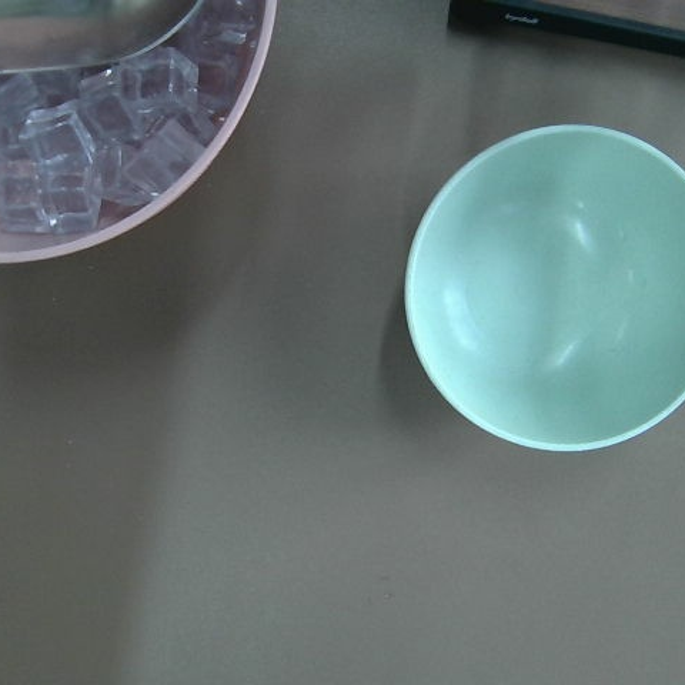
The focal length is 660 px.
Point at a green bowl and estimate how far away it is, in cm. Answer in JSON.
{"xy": [568, 281], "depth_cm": 32.3}
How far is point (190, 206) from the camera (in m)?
0.327
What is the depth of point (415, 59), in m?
0.325
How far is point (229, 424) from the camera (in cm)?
33.3
